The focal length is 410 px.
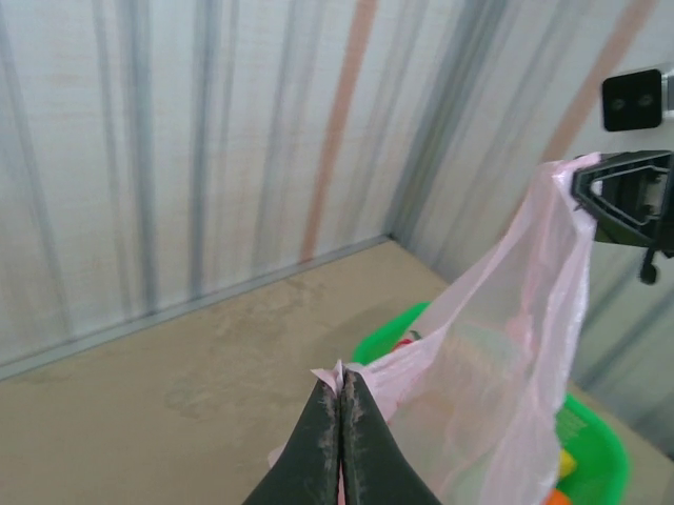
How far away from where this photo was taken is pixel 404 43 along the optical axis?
75.1cm

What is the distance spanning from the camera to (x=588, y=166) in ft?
0.878

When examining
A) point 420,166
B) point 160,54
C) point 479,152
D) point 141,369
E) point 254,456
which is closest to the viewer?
point 160,54

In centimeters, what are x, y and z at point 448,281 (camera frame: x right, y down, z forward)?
(29.1, 8.0, 103.8)

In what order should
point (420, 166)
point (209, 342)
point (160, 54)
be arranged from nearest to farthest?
point (160, 54) → point (209, 342) → point (420, 166)

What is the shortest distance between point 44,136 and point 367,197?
64.2cm

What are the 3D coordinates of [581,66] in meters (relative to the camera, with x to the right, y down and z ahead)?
(0.442, -0.325, 0.720)

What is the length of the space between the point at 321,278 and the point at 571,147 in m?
0.548

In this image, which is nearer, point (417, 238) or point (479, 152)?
point (479, 152)

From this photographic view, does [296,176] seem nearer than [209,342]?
No

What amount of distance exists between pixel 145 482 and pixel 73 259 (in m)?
0.313

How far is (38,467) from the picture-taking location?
0.487 m

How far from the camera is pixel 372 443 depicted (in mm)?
65

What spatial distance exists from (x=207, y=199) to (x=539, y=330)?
551 mm

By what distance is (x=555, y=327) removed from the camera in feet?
0.792

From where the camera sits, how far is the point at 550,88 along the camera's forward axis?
0.765 metres

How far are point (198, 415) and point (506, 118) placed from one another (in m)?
0.788

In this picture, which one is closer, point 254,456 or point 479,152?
point 254,456

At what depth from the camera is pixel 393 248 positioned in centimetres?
104.2

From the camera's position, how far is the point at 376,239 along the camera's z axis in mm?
1076

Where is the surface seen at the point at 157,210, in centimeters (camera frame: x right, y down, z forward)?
(-26.5, -5.9, 61.9)

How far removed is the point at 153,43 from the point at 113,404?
0.478 m

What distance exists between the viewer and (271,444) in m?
0.573
